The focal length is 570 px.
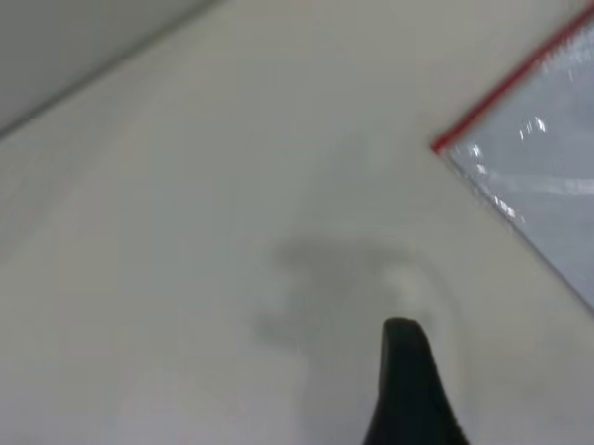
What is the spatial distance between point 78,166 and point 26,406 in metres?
0.248

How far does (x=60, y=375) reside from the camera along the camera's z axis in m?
0.576

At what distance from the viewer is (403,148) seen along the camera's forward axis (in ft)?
1.808

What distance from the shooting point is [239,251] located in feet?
1.851

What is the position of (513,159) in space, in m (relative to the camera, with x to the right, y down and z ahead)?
(0.192, -0.064, 0.523)

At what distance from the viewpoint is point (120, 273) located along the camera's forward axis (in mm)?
576

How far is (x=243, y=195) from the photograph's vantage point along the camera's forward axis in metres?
0.567

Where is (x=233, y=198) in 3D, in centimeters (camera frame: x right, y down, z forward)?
(-7.0, -3.1, 56.8)

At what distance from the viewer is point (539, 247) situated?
51.4cm

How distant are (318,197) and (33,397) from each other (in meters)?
0.350

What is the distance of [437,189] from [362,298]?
127 millimetres

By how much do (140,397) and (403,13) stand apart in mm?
456

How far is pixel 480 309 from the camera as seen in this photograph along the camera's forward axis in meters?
0.532

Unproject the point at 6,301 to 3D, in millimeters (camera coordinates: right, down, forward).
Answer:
(-303, 74, 587)

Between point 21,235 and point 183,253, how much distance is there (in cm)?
16.9

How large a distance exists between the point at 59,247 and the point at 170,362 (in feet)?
0.535

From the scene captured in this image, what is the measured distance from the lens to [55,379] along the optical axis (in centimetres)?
57.6

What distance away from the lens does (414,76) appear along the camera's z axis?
0.554 meters
